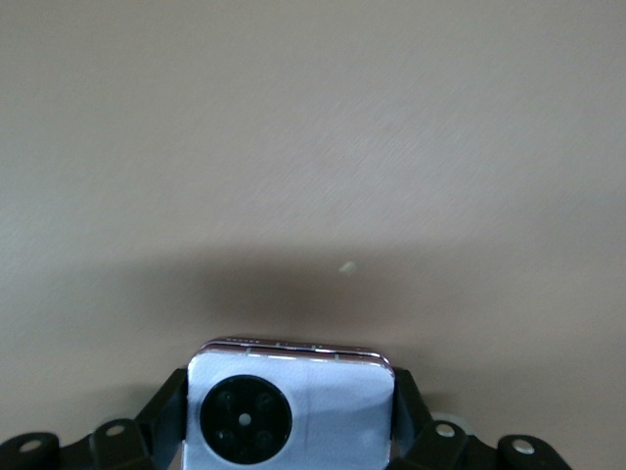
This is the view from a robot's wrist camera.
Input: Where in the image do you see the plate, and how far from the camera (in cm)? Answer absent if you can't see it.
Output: absent
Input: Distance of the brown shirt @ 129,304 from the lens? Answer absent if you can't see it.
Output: absent
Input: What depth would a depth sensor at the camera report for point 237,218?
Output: Roughly 14.8 cm from the viewpoint.
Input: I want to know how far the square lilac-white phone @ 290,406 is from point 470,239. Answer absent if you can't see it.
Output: My estimate is 9.1 cm.
